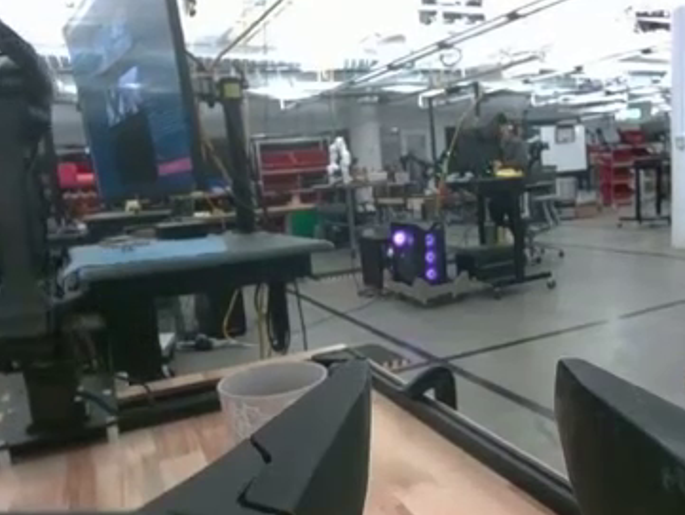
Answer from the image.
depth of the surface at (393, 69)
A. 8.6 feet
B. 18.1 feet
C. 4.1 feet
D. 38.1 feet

B. 18.1 feet

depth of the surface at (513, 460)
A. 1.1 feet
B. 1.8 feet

B. 1.8 feet

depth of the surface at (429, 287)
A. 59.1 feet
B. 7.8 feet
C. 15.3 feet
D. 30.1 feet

C. 15.3 feet

